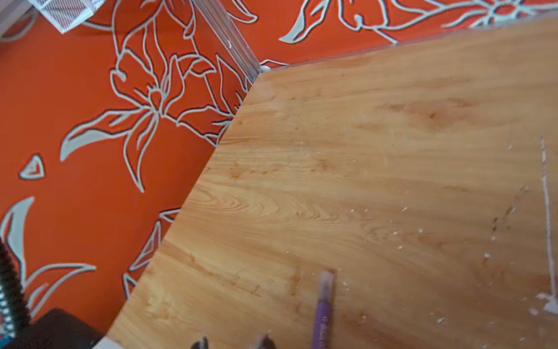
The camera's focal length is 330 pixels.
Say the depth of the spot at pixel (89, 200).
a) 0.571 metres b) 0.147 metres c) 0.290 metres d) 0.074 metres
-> a
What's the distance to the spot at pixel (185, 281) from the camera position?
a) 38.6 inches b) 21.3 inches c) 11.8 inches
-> b
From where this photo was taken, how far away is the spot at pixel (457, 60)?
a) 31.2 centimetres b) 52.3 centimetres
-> b
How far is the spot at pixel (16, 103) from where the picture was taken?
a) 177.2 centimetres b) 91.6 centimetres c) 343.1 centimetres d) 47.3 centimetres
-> d
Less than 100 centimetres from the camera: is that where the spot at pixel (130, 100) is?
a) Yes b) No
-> a
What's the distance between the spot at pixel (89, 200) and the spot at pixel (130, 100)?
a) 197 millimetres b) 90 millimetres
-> a
